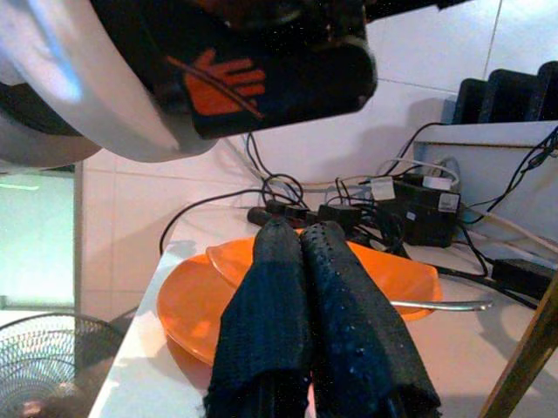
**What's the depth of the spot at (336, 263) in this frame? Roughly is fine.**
0.07 m

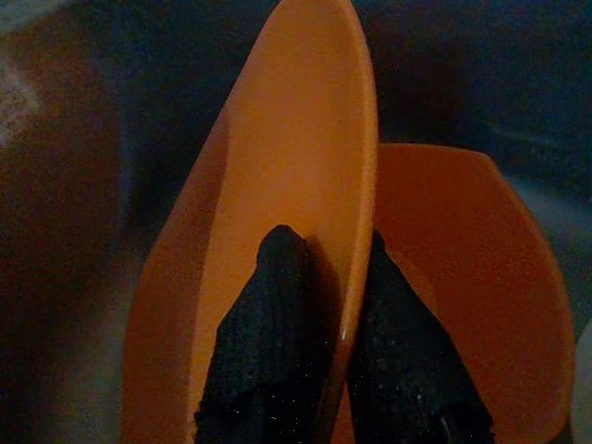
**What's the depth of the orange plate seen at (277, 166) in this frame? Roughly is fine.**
0.14 m

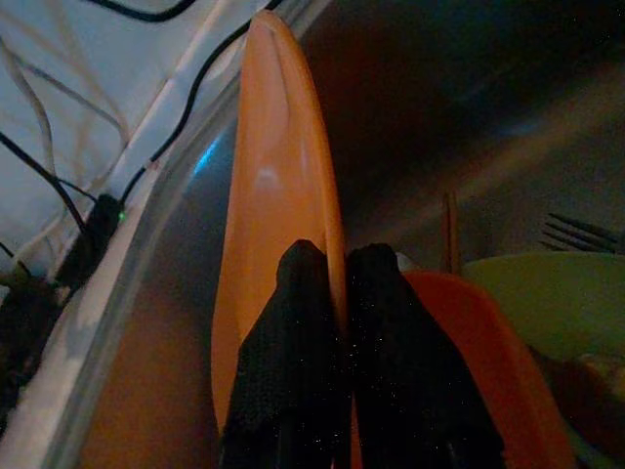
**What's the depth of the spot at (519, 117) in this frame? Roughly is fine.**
0.28 m

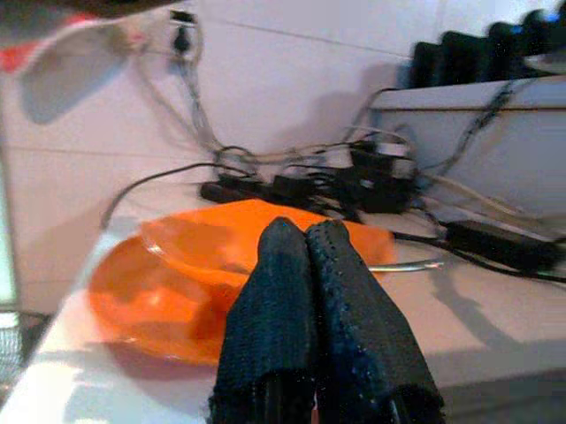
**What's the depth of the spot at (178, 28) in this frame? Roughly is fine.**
0.68 m

